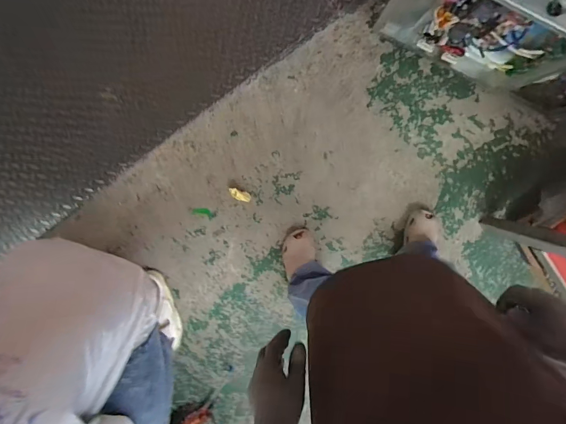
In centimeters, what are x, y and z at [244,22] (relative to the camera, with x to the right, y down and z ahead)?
(-11.5, -57.0, 100.2)

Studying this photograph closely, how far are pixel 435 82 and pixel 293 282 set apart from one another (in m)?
0.755

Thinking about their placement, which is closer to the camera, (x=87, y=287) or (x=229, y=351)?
(x=87, y=287)

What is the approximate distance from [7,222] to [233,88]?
73.7 centimetres

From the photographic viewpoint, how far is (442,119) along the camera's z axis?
1043 millimetres

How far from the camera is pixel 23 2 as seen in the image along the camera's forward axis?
0.878 metres

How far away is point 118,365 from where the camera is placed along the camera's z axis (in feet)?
2.389

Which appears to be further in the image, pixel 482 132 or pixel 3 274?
pixel 482 132

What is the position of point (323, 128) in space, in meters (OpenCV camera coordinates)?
(0.128, -0.263, 1.048)

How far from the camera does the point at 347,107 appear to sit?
103.6 centimetres

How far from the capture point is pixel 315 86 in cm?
102.6

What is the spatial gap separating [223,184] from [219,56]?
38.9 cm

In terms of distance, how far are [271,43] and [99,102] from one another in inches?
22.82

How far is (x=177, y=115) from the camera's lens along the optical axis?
1020mm

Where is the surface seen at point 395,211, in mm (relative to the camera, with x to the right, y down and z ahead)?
(362, -1, 1074)

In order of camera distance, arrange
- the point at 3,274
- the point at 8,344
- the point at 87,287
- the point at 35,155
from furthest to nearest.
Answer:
the point at 35,155
the point at 87,287
the point at 8,344
the point at 3,274

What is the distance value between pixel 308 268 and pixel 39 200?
83.9 cm

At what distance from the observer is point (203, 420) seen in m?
1.112

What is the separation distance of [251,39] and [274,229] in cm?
58.9

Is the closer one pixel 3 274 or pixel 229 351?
pixel 3 274

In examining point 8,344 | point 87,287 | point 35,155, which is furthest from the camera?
point 35,155

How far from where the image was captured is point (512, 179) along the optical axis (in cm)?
106.9

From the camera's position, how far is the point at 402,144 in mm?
1053
